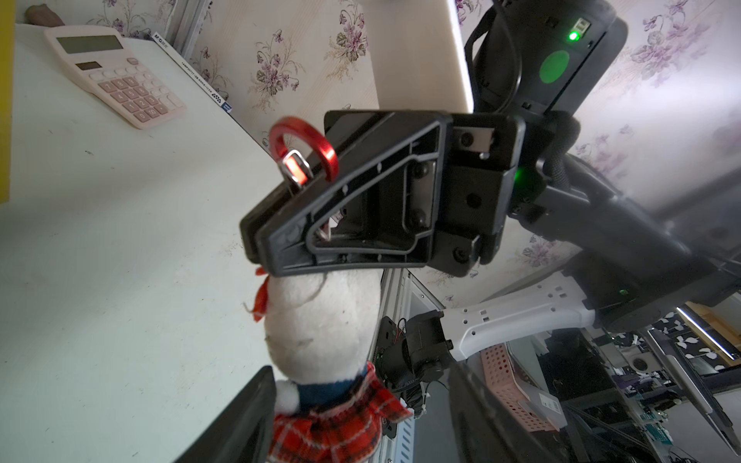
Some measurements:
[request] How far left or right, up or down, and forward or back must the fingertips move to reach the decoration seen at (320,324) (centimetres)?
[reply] Left 1.6 centimetres, up 1.9 centimetres, forward 0.4 centimetres.
